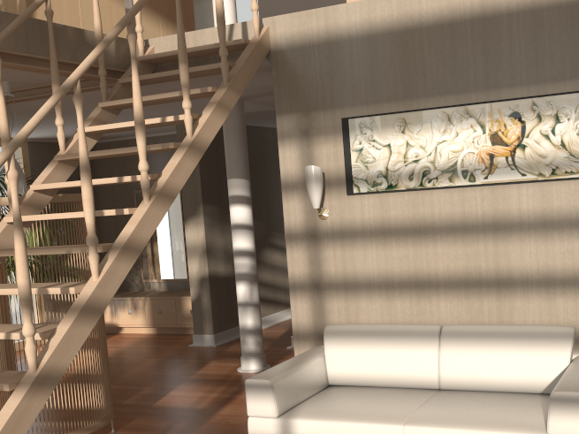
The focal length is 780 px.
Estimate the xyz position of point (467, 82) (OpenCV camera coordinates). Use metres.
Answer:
(1.05, -0.79, 4.61)

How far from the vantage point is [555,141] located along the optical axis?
172 inches

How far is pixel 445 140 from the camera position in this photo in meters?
4.68

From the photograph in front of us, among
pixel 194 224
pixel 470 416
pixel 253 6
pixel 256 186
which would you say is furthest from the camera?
pixel 256 186

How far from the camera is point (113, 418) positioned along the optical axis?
17.7ft

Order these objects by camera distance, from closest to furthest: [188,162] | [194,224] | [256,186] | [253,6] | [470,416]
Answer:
[470,416]
[188,162]
[253,6]
[194,224]
[256,186]

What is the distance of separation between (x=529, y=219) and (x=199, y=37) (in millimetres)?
2561

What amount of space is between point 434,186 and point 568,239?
0.86 metres

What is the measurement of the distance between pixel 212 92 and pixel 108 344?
502 cm

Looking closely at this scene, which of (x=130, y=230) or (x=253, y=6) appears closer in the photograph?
(x=130, y=230)

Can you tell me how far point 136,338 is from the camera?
9.19m

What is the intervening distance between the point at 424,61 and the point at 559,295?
1605mm

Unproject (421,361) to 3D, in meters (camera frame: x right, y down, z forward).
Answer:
(0.74, 0.81, 4.33)

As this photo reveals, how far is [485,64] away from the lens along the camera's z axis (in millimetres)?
4556

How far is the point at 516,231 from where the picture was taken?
452 centimetres

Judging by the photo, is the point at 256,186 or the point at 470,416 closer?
the point at 470,416

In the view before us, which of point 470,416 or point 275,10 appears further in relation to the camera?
point 275,10

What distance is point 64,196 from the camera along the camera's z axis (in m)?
5.03

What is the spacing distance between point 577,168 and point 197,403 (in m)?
3.32

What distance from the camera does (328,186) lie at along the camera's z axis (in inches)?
200

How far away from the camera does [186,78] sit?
14.4 feet

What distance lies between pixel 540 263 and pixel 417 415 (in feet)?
4.15

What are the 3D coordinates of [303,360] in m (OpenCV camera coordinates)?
(0.08, 0.83, 4.50)
